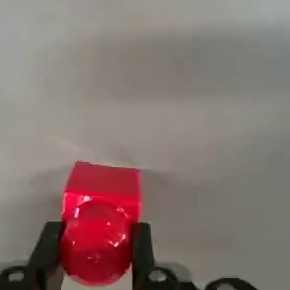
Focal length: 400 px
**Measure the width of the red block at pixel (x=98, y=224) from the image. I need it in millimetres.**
27 millimetres

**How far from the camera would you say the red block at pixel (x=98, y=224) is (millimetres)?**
140 millimetres

